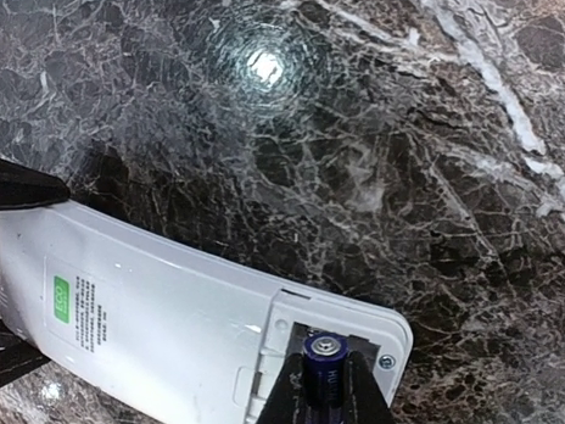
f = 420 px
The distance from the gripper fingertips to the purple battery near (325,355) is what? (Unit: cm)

1.3 centimeters

